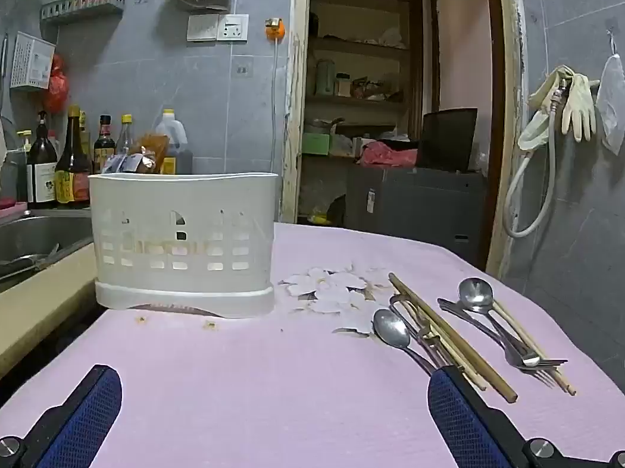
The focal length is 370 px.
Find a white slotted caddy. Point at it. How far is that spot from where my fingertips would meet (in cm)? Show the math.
Where the fingertips would meet: pixel (270, 359), depth ≈ 13.1 cm
White slotted caddy: pixel (183, 244), depth ≈ 31.9 cm
Forward = object depth − fingertip depth = 31.9 − 13.1 = 18.8 cm
Right of the fingertips ≈ -7.7 cm
Down from the fingertips ≈ -5.2 cm
Total distance = √(forward² + right² + down²) = √(18.8² + (-7.7)² + (-5.2)²) = 21.0 cm
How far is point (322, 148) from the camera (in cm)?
206.7
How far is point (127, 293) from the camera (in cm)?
33.4
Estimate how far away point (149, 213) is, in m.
0.31
